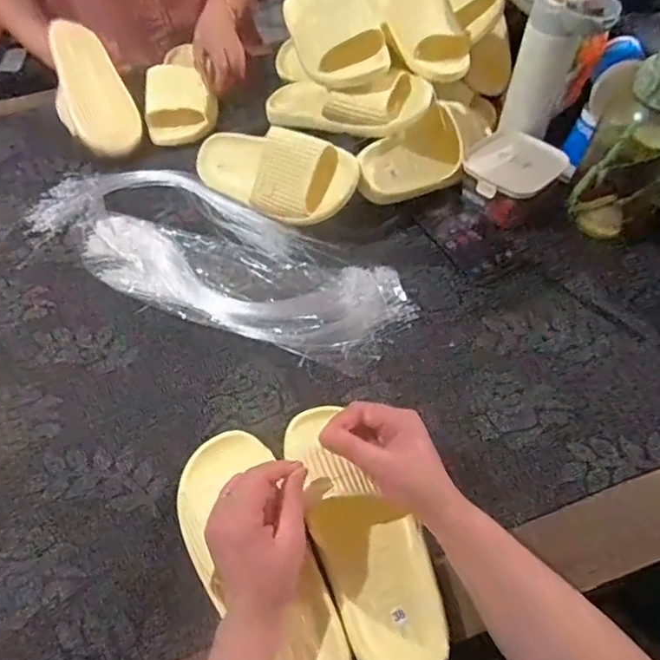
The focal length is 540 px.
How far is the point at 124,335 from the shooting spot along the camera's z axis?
0.629 metres

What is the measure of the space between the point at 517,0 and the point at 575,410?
68.0 centimetres

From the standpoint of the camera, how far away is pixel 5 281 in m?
0.680

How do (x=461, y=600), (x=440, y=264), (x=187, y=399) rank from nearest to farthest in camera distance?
(x=461, y=600) < (x=187, y=399) < (x=440, y=264)

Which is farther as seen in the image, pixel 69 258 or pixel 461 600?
pixel 69 258

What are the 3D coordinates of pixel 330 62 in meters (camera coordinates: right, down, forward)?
(-0.001, -0.342, 0.715)

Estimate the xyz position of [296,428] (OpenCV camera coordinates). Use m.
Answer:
(-0.035, 0.101, 0.542)

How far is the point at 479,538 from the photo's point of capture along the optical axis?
426 millimetres

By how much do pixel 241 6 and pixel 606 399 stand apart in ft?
2.965

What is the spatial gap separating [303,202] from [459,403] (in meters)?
0.309

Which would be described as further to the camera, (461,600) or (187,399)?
(187,399)

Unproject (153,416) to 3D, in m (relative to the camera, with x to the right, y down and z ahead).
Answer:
(-0.189, 0.094, 0.566)

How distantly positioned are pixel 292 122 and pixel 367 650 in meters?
0.651

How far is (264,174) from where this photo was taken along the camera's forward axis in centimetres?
68.1

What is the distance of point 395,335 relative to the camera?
0.619 metres

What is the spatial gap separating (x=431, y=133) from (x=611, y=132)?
214mm

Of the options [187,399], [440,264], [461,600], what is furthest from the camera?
[440,264]

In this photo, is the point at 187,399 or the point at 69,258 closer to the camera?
the point at 187,399

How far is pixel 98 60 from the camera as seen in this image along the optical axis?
2.759ft

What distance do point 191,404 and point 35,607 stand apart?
0.230 m

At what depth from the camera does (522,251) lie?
698 millimetres

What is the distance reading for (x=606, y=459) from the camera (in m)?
0.541

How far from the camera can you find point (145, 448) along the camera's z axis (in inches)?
21.58
